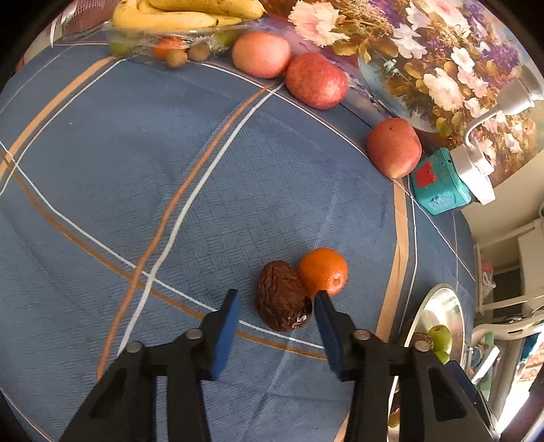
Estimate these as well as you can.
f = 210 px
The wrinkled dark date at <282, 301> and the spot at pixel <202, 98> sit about 18.8 cm from each other.
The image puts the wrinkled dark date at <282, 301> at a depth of 11.6 cm.
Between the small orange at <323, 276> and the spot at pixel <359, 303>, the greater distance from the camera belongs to the spot at pixel <359, 303>.
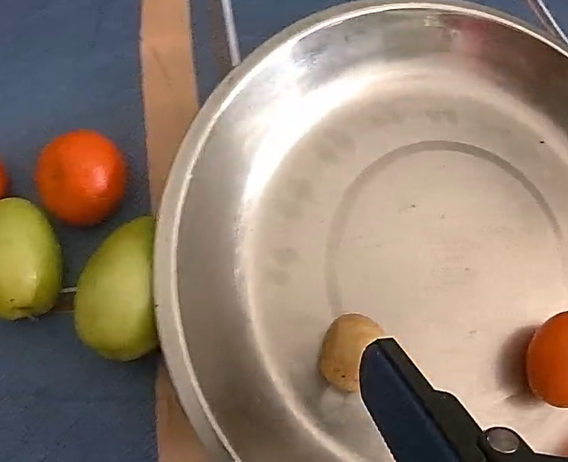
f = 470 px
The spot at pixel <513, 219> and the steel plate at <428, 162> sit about 4.6 cm from each other.
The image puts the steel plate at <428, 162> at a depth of 19.9 cm.
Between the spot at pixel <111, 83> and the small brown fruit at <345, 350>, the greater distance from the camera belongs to the spot at pixel <111, 83>.
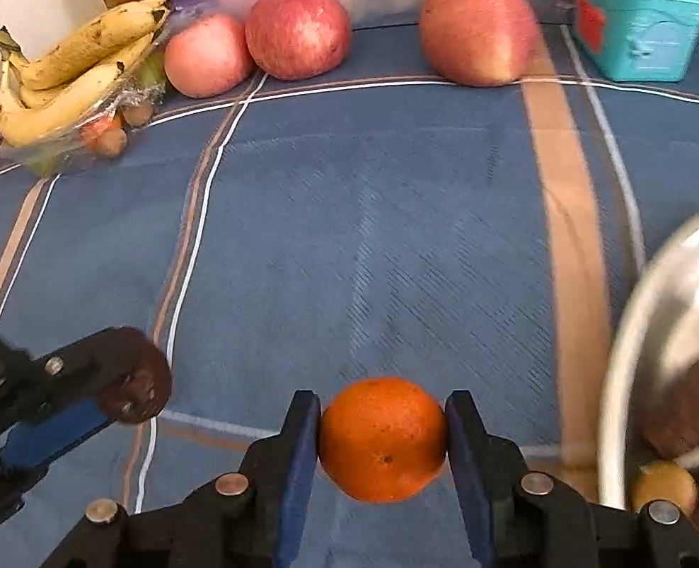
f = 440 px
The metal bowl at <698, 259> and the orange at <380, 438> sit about 15.8 cm from each other.
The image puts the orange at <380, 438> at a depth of 10.1 cm.
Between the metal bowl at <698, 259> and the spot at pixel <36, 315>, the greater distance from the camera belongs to the spot at pixel <36, 315>.
